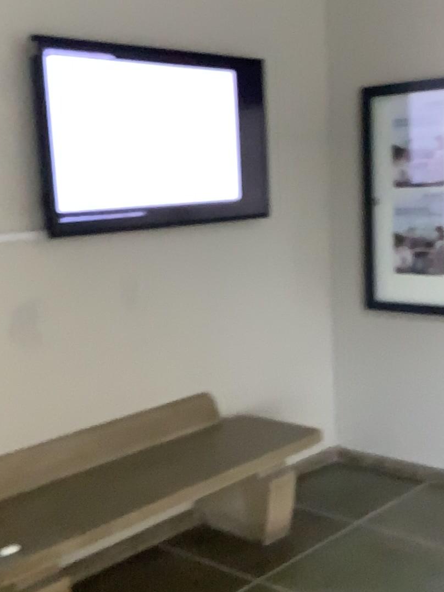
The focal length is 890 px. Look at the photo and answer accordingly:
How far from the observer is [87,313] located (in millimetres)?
3629

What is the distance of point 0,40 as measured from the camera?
3247 millimetres

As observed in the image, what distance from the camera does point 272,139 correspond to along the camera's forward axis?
14.3 ft

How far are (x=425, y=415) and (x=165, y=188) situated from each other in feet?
5.89

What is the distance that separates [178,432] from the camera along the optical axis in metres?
3.90

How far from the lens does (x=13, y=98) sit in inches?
130

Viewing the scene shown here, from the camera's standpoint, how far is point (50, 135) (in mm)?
3356

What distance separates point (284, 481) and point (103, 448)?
792 mm

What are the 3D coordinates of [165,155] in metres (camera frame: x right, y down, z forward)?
(-0.24, -0.59, 3.78)

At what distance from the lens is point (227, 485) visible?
373 centimetres

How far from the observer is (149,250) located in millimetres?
3858

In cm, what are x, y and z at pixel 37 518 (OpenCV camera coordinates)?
(-63, 76, 306)

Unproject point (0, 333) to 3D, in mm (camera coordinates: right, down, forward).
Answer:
(-814, 138, 3325)

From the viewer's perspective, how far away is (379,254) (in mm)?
4460
